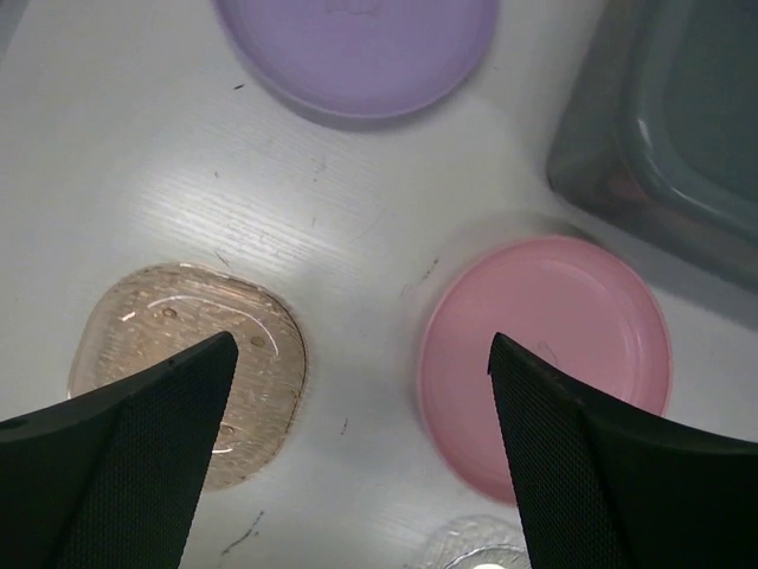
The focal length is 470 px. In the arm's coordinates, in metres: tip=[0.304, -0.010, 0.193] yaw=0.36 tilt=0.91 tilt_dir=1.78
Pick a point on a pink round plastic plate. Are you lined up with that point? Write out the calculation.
Pink round plastic plate: pixel (557, 320)
Going straight down, the gripper lands at: (323, 314)
Offset right in the picture ~ 0.178 m
Offset up in the picture ~ -0.005 m
Picture right, in the arm's axes = (cos(yaw), sin(yaw)) = (cos(0.36), sin(0.36)) = (0.936, 0.352)
Picture up, in the arm's axes = (-sin(yaw), cos(yaw)) = (-0.352, 0.936)
Move = offset right * picture right + offset up * picture up = 0.178 * (0.936, 0.352) + (-0.005) * (-0.352, 0.936) = (0.168, 0.058) m
Target = tip + move = (0.304, -0.010) + (0.168, 0.058) = (0.472, 0.048) m
Length of the move = sqrt(0.168**2 + 0.058**2) = 0.178 m
Lined up (within 0.02 m)? 0.178 >= 0.02, so no
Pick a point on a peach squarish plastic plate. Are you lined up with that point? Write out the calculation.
Peach squarish plastic plate: pixel (160, 338)
Going straight down, the gripper lands at: (323, 314)
Offset right in the picture ~ -0.109 m
Offset up in the picture ~ -0.015 m
Picture right, in the arm's axes = (cos(yaw), sin(yaw)) = (cos(0.36), sin(0.36)) = (0.936, 0.352)
Picture up, in the arm's axes = (-sin(yaw), cos(yaw)) = (-0.352, 0.936)
Move = offset right * picture right + offset up * picture up = -0.109 * (0.936, 0.352) + (-0.015) * (-0.352, 0.936) = (-0.097, -0.052) m
Target = tip + move = (0.304, -0.010) + (-0.097, -0.052) = (0.207, -0.062) m
Length of the move = sqrt((-0.097)**2 + (-0.052)**2) = 0.110 m
Lined up (within 0.02 m)? 0.110 >= 0.02, so no
